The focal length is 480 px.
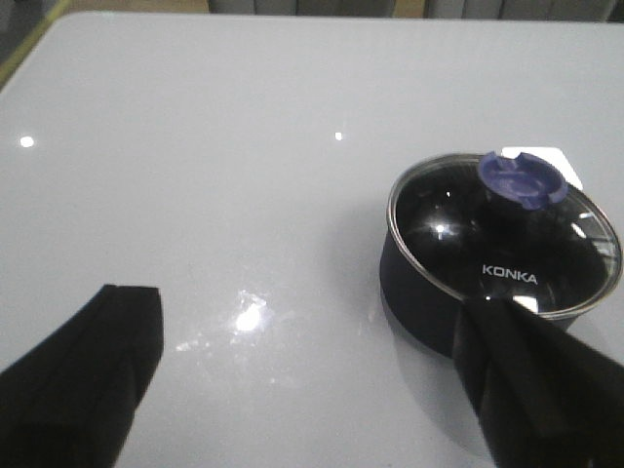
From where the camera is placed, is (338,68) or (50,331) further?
(338,68)

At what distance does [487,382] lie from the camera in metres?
0.088

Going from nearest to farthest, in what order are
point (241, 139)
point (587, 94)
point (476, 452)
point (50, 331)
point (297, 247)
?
point (476, 452)
point (50, 331)
point (297, 247)
point (241, 139)
point (587, 94)

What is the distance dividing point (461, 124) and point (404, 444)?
0.409 m

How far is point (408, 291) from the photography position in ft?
1.205

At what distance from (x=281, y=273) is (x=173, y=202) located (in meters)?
0.145

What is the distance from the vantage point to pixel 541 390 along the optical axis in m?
0.078

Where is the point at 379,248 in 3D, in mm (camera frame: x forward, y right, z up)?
(461, 65, -35)

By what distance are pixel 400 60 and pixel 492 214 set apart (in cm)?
44.2

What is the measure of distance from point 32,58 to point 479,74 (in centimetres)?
63.9

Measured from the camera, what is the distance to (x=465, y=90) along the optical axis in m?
0.673

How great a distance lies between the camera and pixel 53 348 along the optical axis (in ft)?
0.268

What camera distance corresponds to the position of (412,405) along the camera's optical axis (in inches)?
14.09

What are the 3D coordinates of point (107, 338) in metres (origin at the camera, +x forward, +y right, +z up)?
(0.085, -0.036, -0.022)

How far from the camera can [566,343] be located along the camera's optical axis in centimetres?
8.3

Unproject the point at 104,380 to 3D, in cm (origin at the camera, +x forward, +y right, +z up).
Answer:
(7.6, -3.3, -2.6)

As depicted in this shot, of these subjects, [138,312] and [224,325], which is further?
[224,325]

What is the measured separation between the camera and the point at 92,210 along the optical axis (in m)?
0.481

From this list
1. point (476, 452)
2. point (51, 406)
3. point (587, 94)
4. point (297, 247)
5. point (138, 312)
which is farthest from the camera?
point (587, 94)

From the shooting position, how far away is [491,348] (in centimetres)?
8.8

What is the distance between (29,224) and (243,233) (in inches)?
8.05

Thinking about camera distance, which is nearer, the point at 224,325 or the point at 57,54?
the point at 224,325
